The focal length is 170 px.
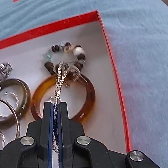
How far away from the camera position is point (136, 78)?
189 mm

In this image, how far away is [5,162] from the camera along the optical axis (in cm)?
6.2

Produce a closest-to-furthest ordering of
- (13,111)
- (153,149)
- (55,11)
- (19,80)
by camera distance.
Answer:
(153,149)
(13,111)
(19,80)
(55,11)

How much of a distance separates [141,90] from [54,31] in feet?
0.486

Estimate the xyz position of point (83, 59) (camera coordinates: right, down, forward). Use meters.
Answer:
(0.000, -0.031, 0.214)

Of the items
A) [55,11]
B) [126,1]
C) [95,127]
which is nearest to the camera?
[95,127]

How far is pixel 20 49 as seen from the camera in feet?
0.853

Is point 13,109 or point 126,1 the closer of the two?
point 13,109

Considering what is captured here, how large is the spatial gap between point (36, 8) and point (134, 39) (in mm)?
245

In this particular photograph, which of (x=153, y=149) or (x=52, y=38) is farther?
(x=52, y=38)

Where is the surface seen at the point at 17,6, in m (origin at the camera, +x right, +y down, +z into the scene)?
(-0.172, -0.202, 0.390)

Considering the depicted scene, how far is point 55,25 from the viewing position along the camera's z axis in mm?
232

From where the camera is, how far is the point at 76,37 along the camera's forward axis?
244mm

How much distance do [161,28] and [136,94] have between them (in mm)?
122

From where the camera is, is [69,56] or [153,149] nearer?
[153,149]

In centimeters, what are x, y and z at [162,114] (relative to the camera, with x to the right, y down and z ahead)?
(7.9, 3.2, 15.8)

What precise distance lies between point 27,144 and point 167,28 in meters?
0.243

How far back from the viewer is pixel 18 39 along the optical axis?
0.805ft

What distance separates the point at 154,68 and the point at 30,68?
172 mm

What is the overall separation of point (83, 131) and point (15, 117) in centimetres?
13.0

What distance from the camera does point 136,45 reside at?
217 mm

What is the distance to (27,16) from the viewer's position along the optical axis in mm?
338

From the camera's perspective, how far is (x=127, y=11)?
0.880ft
